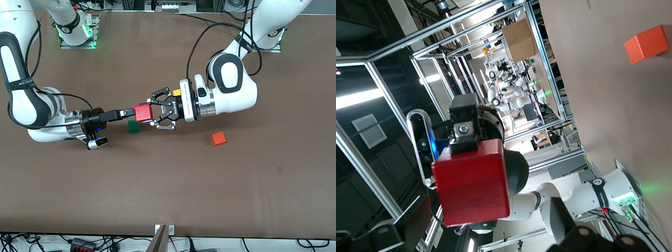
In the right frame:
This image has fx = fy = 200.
> depth of the block @ x=470, y=181
15.9 cm
> depth of point x=643, y=106
54.4 cm
> depth of point x=618, y=194
80.4 cm
> depth of point x=395, y=207
111.2 cm
> depth of point x=556, y=34
113.4 cm
> depth of point x=517, y=52
217.9 cm
> How far off is point x=659, y=193 from whoever took this picture?
63.7 cm
> Compute the norm of the vector from the block @ x=470, y=181 to point x=618, y=194.
83.5 cm
